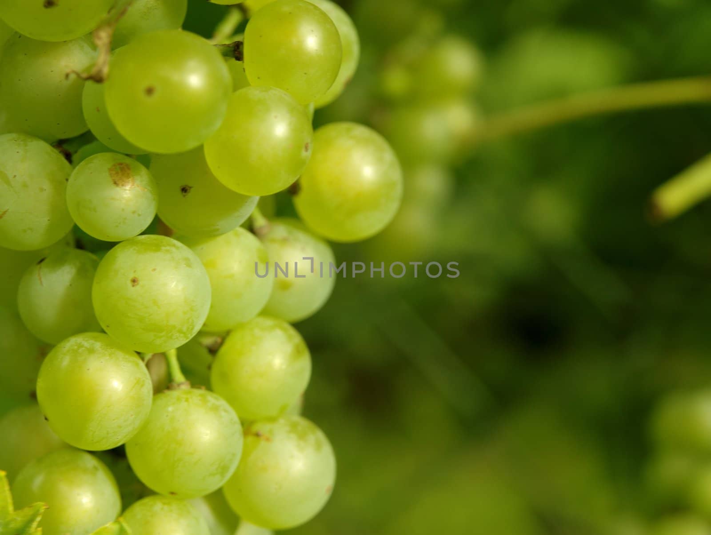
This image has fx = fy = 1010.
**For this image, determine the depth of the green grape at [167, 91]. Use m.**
That's 0.123 m.

